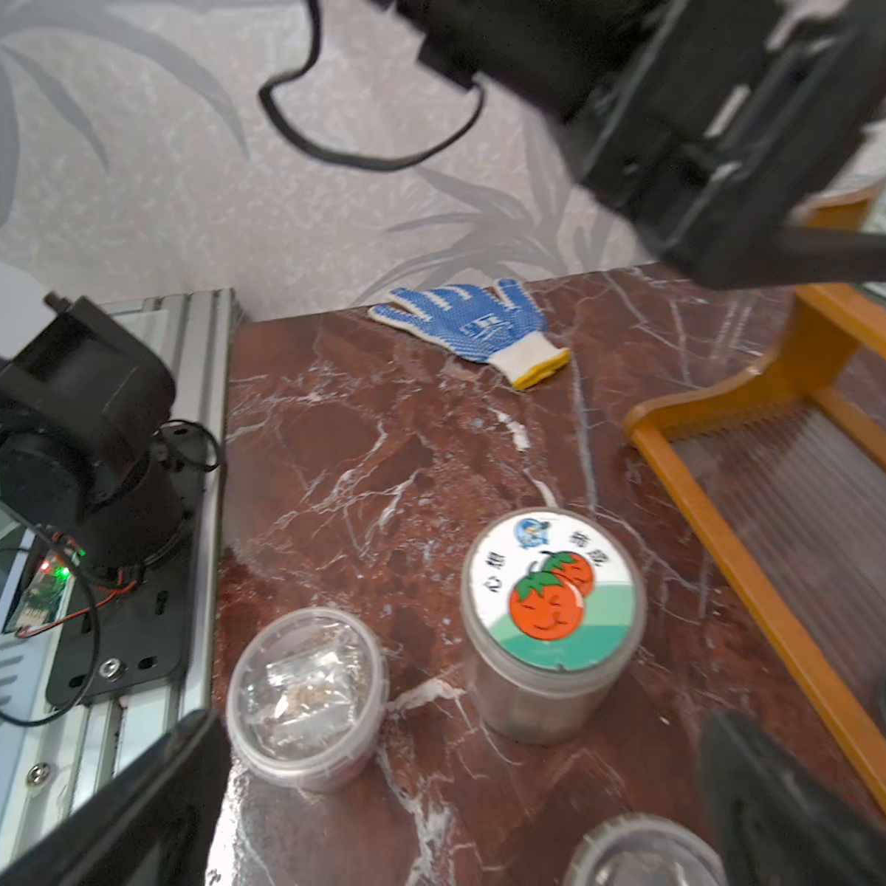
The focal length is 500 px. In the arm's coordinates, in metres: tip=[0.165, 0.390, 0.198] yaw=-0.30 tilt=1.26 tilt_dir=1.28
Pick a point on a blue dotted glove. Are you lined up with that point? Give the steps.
Blue dotted glove: pixel (489, 327)
Spot straight below the gripper: (465, 883)
Error right in the picture ~ 0.022 m
Error up in the picture ~ 0.412 m
Picture right, in the arm's axes = (cos(yaw), sin(yaw)) = (cos(-0.30), sin(-0.30)) = (0.955, -0.296)
Picture up, in the arm's axes = (-sin(yaw), cos(yaw)) = (0.296, 0.955)
Move = error right * picture right + error up * picture up = 0.022 * (0.955, -0.296) + 0.412 * (0.296, 0.955) = (0.143, 0.387) m
Goal = tip + move = (0.165, 0.390) + (0.143, 0.387) = (0.308, 0.777) m
Distance to move = sqrt(0.143**2 + 0.387**2) = 0.413 m
Lined up (within 0.02 m)? 0.413 >= 0.02, so no
